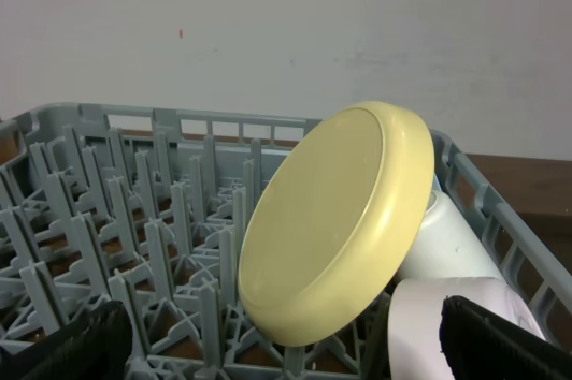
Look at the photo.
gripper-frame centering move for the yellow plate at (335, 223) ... 30 mm to the right and 27 mm down
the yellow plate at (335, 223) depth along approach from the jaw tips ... 94 mm
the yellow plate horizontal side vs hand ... right
